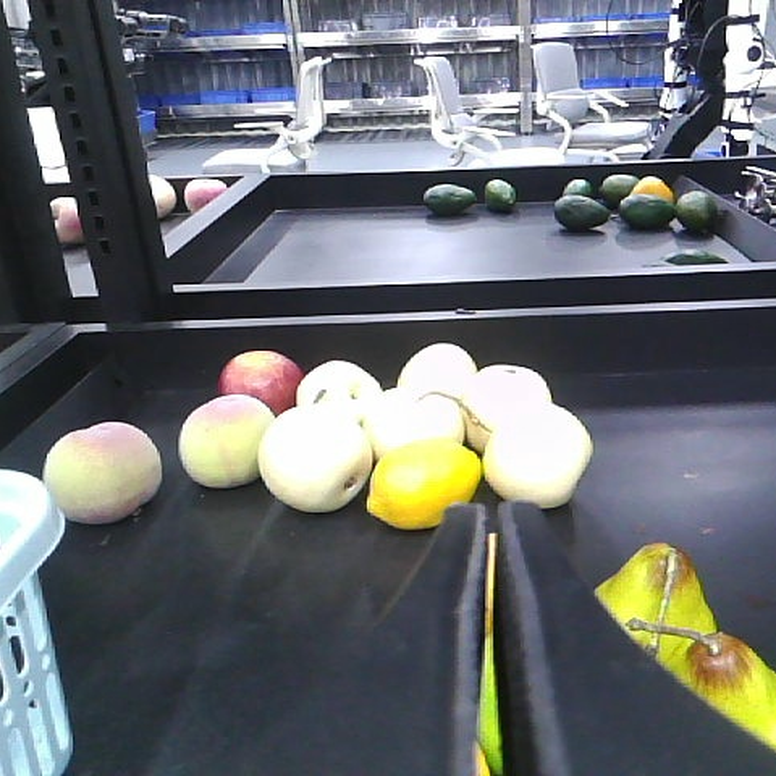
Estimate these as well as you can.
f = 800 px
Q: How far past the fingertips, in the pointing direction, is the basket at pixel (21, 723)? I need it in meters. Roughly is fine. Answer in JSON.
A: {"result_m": 0.18}
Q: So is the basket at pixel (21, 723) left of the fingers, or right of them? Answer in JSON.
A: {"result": "left"}
